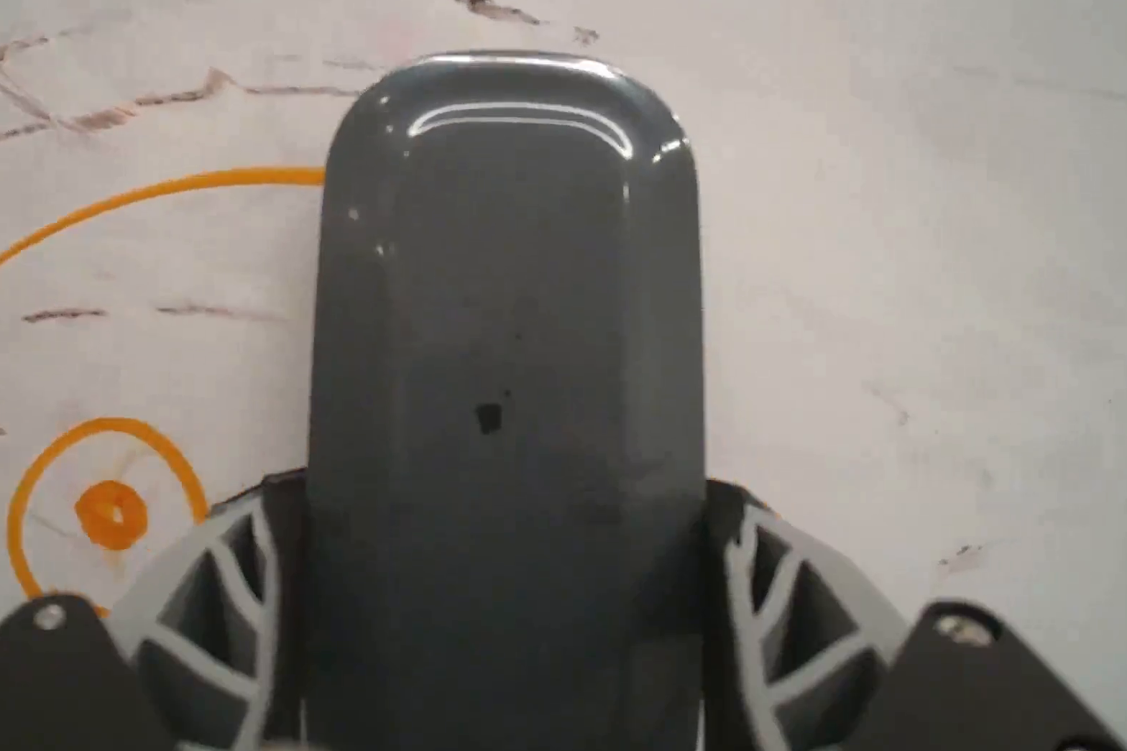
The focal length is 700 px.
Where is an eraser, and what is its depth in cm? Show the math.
Pixel: (507, 403)
Edges: (307, 457), (704, 464)
Span in the image = √((704 - 307)² + (464 - 457)²) = 397 px
Actual span ≈ 6.0 cm
Distance = focal length · actual span / span in the image = 700 · 6.0 / 397 = 10.6 cm
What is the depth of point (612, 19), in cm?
13.4
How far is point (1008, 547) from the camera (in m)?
0.134
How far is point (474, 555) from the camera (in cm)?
10.1
